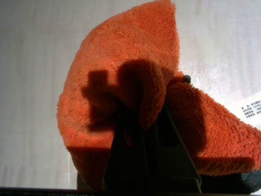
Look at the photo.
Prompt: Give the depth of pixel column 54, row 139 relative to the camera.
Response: About 5.8 inches.

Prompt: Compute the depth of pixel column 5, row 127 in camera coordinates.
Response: About 6.1 inches.

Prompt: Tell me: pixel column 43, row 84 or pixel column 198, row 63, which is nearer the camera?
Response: Pixel column 198, row 63.

